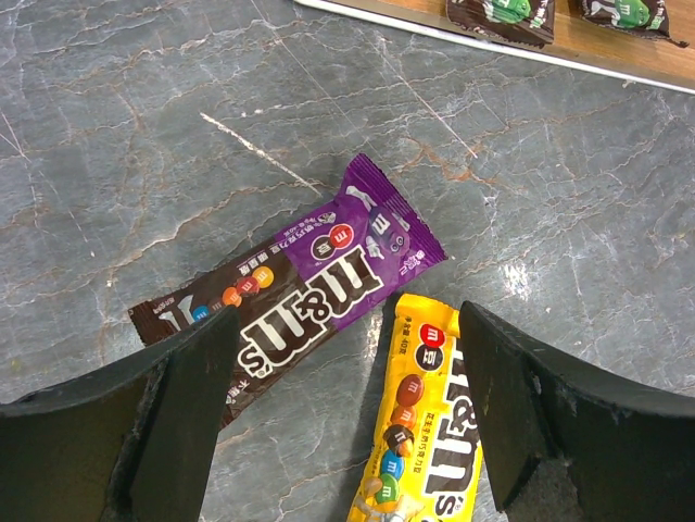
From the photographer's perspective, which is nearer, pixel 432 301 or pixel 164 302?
pixel 164 302

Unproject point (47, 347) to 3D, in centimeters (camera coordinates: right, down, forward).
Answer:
(-12.8, 3.5, 17.5)

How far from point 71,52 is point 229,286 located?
128mm

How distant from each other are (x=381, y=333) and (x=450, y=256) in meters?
0.054

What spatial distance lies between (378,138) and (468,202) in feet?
0.192

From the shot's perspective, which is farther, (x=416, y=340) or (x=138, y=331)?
(x=416, y=340)

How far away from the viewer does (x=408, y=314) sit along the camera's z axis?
19.9 centimetres

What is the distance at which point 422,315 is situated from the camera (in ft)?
0.653

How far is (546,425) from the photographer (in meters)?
0.082

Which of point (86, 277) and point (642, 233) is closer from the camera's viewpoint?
point (86, 277)

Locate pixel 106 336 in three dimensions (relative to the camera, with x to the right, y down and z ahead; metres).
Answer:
(-0.106, 0.032, 0.181)

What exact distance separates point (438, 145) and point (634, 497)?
191 mm

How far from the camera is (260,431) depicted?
0.192 meters

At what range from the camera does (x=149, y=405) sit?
8.4 cm

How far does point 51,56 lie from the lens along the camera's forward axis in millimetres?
186

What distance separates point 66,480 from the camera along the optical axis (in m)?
0.062

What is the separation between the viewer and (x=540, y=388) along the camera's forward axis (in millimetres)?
85

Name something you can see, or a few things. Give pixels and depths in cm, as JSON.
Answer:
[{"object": "yellow bag", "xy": [429, 435], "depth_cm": 18.6}, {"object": "purple bag", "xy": [315, 294], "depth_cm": 18.7}]
